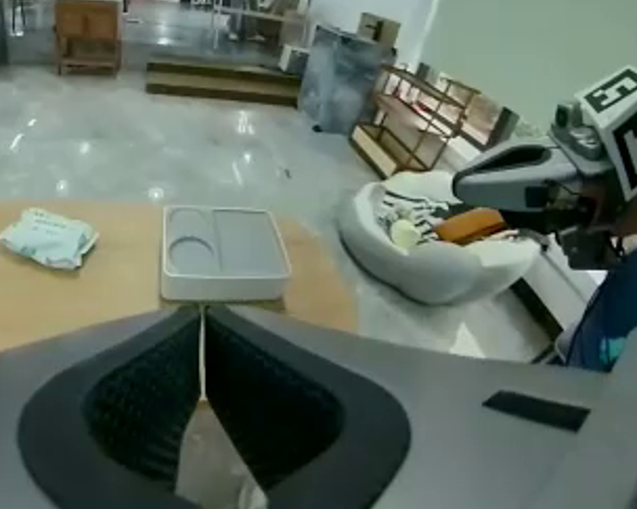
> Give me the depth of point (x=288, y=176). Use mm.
Approximately 1997 mm.
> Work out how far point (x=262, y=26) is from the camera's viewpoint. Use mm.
The depth is 3363 mm.
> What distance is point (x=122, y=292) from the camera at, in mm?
I'd estimate 585 mm.
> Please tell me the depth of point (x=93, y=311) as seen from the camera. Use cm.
It's about 52.9 cm away.
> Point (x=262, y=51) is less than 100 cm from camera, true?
Nope.
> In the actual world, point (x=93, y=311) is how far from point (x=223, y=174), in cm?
My estimate is 138.4 cm.
